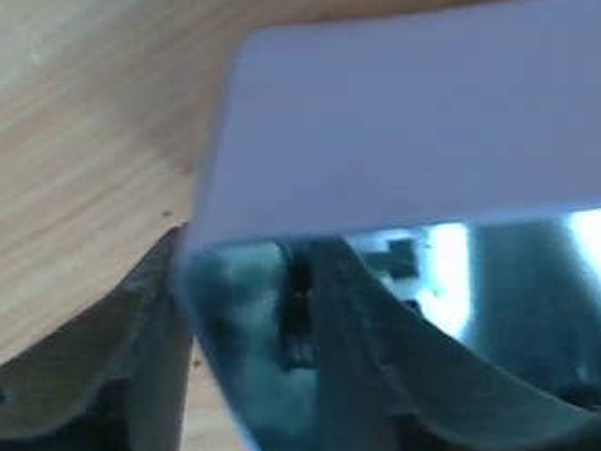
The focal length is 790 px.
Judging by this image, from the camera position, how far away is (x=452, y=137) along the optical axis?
0.338ft

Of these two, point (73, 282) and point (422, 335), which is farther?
point (73, 282)

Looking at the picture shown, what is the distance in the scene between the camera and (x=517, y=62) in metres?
0.110

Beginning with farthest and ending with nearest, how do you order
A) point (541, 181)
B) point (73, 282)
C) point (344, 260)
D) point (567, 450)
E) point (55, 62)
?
point (73, 282) → point (55, 62) → point (344, 260) → point (541, 181) → point (567, 450)

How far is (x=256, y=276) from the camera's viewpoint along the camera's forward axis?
0.397ft

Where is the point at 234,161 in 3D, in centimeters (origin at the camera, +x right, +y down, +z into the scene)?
(-0.9, -0.9, 11.1)

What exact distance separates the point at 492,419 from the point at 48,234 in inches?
5.22

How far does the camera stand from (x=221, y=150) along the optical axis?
0.370 ft

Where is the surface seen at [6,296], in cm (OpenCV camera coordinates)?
(-7.4, 1.8, 19.8)

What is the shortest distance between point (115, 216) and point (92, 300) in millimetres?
32

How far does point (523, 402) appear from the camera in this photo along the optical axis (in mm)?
76

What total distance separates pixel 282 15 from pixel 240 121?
1.05 inches

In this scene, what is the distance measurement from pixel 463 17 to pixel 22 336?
146 mm

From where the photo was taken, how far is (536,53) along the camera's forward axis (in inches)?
4.38

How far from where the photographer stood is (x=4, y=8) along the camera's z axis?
0.136m

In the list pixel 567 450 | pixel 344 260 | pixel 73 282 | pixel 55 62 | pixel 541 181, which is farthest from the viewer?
pixel 73 282

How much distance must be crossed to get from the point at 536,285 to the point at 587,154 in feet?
0.226

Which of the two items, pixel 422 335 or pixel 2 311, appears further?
pixel 2 311

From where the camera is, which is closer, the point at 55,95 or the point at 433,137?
the point at 433,137

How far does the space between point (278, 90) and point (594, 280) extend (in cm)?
7.7

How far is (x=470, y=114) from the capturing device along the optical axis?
10.5 cm

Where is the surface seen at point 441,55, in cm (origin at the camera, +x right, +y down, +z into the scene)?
(2.1, -2.5, 11.6)

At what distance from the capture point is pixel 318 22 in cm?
13.3
